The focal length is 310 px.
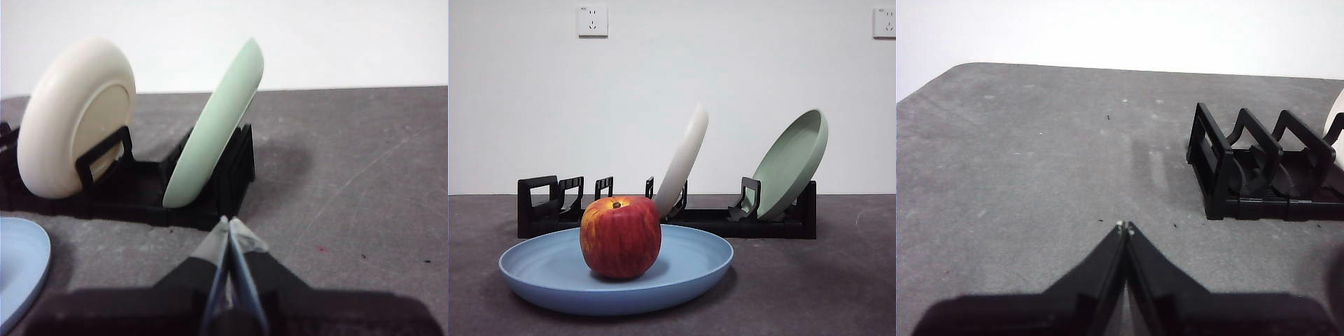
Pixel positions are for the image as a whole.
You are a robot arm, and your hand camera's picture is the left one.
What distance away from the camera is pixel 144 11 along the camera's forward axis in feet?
2.509

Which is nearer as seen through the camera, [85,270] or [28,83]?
[85,270]

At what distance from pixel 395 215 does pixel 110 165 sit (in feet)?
1.167

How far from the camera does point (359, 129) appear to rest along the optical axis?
0.532 m

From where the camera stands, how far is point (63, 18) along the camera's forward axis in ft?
2.683

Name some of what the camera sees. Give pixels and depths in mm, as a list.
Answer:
- blue plate (21, 270): 312 mm

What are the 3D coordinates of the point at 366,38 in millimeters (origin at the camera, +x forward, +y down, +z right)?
(681, -275, 293)

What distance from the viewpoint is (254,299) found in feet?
0.256

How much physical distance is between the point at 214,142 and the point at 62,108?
15.6 cm

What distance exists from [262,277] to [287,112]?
57.8 cm

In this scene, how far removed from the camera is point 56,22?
0.828 metres

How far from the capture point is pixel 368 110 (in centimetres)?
59.6

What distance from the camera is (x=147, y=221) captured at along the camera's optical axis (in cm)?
36.2

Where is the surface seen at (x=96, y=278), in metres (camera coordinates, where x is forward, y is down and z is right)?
(0.300, 0.106, -0.126)

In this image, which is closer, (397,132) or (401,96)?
(397,132)

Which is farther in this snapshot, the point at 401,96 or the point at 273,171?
the point at 401,96

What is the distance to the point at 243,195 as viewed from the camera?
0.386 meters

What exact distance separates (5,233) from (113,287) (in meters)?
0.158
